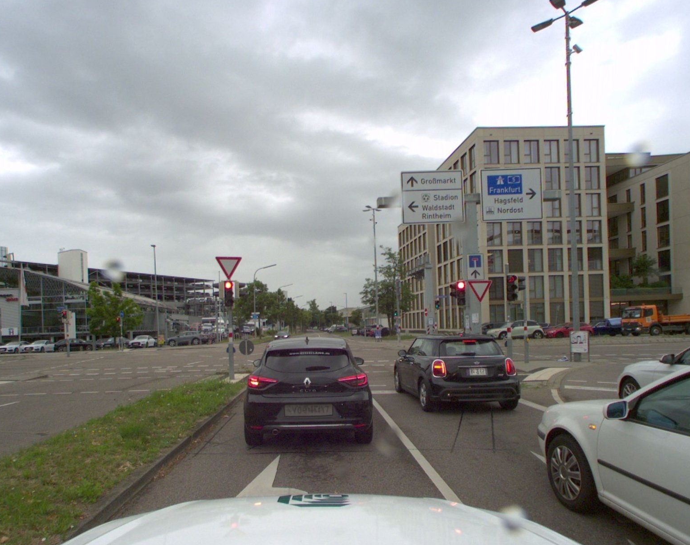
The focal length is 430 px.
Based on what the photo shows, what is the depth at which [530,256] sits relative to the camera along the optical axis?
59.5 m

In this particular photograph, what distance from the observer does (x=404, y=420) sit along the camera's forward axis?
280 inches

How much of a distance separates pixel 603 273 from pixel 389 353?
47.5m

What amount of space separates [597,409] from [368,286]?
2157 inches

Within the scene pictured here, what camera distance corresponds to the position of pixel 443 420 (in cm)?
703

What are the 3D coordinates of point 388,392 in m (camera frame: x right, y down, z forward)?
(1.01, 2.87, 10.31)

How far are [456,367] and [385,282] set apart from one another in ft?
165

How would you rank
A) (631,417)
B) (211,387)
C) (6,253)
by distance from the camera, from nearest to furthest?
(631,417)
(211,387)
(6,253)

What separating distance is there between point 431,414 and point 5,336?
6737cm

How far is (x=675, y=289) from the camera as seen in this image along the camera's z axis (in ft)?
214

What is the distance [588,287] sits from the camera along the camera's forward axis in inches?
2355

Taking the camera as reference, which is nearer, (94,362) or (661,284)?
(94,362)

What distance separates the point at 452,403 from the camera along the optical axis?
862 cm

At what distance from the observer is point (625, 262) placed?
74.3 metres

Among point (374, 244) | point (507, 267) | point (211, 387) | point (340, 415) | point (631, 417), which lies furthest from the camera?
point (507, 267)

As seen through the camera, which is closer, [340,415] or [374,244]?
[340,415]

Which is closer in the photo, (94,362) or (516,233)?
(94,362)

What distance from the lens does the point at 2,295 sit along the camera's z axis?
56061 mm

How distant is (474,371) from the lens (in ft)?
25.4

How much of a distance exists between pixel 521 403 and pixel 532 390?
1.96 m

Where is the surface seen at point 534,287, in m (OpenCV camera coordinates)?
(24.36, 2.24, 59.42)

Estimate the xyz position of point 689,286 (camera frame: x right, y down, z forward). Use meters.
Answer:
(45.82, 2.34, 63.11)

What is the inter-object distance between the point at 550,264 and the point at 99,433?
6166 centimetres
